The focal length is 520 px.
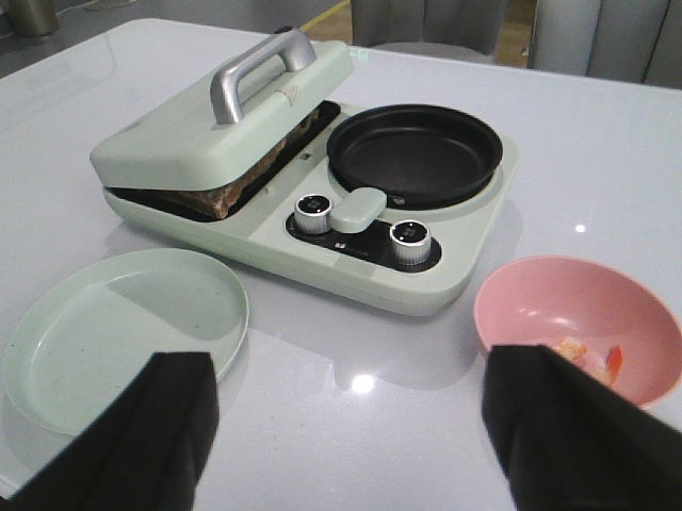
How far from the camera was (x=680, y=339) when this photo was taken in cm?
34.1

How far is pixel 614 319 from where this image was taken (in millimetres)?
389

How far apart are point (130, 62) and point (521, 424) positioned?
3.087 ft

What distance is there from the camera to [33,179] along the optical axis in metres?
0.62

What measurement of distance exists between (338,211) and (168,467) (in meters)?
0.32

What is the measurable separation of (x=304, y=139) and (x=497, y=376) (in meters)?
0.48

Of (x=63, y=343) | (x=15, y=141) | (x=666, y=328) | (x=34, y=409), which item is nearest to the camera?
(x=666, y=328)

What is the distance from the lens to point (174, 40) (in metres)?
0.96

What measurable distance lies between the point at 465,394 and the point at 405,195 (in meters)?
0.17

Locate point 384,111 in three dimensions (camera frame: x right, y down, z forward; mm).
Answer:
(48, -139, 553)

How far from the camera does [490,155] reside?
0.49 m

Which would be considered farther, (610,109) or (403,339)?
(610,109)

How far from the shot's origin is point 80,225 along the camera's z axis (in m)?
0.55

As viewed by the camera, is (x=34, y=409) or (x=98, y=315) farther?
(x=98, y=315)

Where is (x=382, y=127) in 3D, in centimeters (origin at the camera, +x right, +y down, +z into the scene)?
(4.6, -12.3, 55.6)

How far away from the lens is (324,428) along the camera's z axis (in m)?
0.37

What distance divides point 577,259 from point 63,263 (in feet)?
1.50

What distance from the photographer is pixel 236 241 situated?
437mm

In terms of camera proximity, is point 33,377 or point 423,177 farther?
point 423,177

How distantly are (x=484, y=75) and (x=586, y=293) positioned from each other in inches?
19.40

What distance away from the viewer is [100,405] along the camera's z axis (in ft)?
1.26

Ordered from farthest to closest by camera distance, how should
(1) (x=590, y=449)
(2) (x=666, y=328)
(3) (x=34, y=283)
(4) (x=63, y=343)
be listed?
(3) (x=34, y=283) > (4) (x=63, y=343) > (2) (x=666, y=328) > (1) (x=590, y=449)

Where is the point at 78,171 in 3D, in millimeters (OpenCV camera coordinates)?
(-310, -85, 632)
